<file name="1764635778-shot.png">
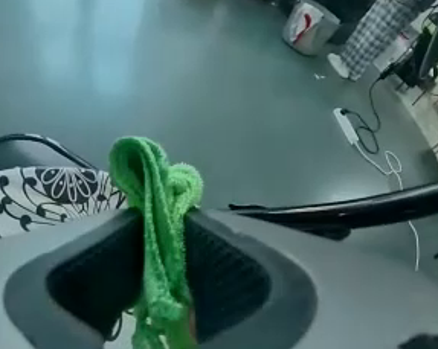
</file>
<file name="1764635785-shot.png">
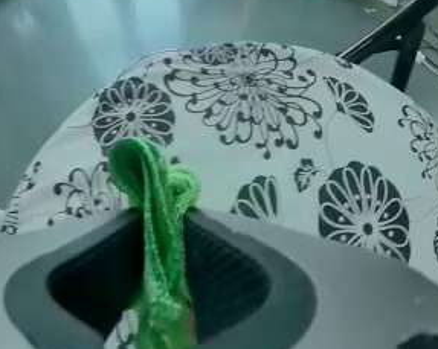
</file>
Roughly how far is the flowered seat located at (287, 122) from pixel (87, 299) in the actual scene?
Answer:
19.5 centimeters.
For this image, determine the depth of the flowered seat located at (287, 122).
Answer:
20.9 centimeters.
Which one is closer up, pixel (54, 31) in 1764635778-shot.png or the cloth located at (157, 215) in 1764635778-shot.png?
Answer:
The cloth located at (157, 215) in 1764635778-shot.png.
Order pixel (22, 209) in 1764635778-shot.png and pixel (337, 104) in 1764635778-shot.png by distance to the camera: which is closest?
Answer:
Pixel (22, 209) in 1764635778-shot.png.
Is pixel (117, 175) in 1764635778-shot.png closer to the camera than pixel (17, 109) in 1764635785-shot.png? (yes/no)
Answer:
Yes.
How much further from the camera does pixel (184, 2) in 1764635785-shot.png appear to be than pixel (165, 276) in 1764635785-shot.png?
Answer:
98.9 centimeters.
